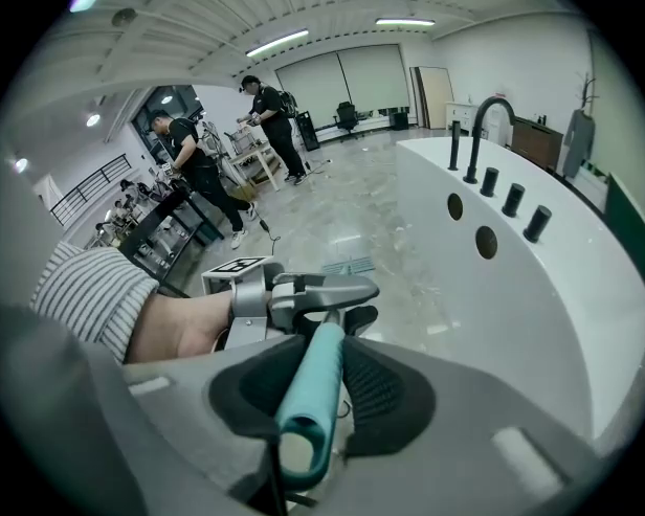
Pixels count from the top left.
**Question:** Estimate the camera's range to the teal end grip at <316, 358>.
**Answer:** 10cm.

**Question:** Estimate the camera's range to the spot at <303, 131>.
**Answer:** 359cm.

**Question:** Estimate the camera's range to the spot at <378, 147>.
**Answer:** 266cm.

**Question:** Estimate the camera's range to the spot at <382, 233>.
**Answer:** 114cm.

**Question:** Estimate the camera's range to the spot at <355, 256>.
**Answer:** 107cm.

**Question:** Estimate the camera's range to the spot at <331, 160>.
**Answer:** 270cm.

